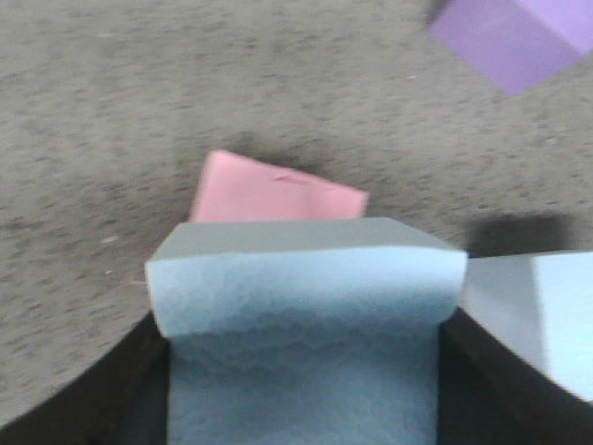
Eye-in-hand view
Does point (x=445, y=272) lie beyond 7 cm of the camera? yes
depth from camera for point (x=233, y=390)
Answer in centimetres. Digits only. 10.4
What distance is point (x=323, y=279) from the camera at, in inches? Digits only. 4.0
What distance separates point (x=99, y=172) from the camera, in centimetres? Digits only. 26.0
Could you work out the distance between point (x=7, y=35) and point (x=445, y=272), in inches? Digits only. 9.4
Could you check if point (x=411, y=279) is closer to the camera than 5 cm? no
